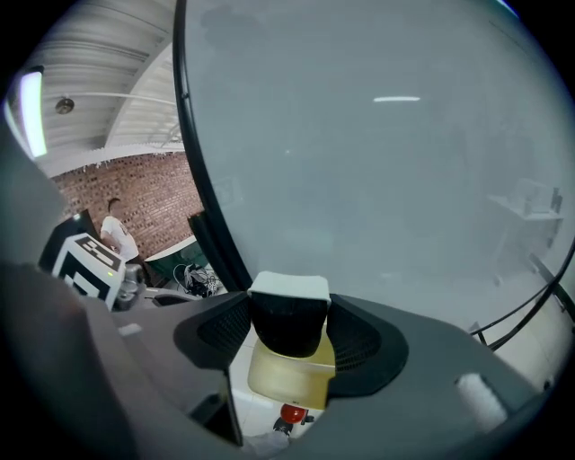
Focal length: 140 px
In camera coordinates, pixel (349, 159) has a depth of 0.073 m.
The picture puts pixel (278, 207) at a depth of 0.100 m.
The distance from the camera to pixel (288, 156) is 0.082 m.
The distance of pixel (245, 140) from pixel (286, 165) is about 0.035 m.
